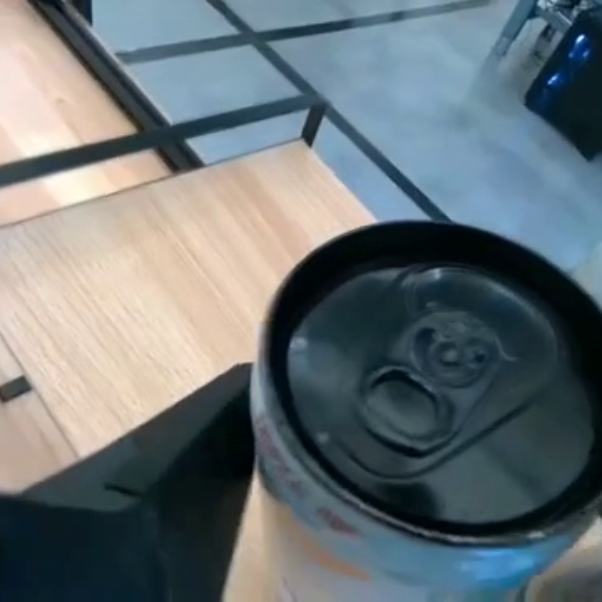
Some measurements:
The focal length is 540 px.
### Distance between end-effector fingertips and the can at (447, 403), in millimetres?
32

